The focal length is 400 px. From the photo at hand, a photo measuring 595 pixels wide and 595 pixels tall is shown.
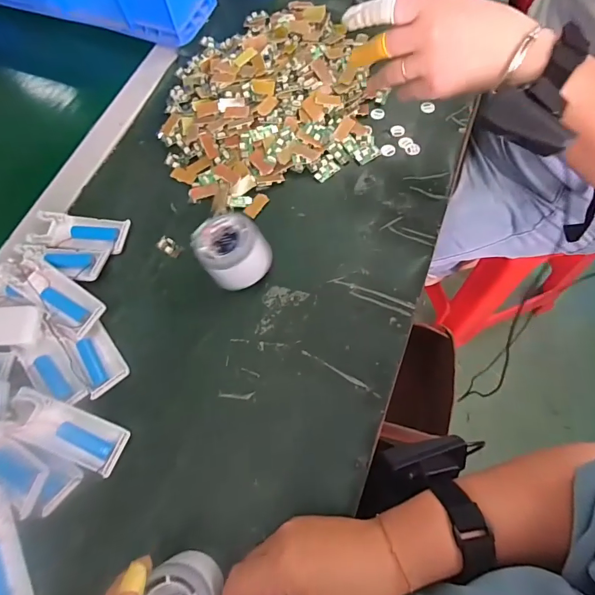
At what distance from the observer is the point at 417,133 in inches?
18.29

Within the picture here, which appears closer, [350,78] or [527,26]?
[527,26]

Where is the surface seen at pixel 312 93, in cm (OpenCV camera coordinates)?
(1.8, -24.7, 46.5)

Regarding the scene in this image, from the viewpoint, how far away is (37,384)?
372 mm

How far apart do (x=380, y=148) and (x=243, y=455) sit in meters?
0.360

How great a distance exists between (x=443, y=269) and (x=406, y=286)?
575 mm

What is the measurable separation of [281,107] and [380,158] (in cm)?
13.2

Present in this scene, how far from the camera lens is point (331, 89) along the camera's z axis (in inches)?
18.54

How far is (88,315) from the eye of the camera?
0.379 metres

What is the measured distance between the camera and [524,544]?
27.9cm

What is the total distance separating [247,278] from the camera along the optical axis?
380 mm

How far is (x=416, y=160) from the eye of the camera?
45.2cm

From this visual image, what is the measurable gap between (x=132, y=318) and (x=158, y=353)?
4.7 centimetres

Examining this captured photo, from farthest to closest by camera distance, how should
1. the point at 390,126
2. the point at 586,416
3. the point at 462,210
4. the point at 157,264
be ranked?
the point at 586,416, the point at 462,210, the point at 390,126, the point at 157,264

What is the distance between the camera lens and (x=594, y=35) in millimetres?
408

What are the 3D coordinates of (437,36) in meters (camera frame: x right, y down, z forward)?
(0.115, -0.214, 0.314)

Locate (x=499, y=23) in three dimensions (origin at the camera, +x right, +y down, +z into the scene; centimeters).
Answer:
(16.4, -22.4, 31.2)

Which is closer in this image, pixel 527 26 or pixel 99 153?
pixel 527 26

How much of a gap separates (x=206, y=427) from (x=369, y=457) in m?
0.146

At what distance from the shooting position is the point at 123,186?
1.522ft

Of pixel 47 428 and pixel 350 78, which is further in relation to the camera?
pixel 350 78

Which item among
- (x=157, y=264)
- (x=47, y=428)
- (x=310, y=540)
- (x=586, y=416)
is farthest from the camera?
(x=586, y=416)

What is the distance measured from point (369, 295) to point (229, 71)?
0.331 meters
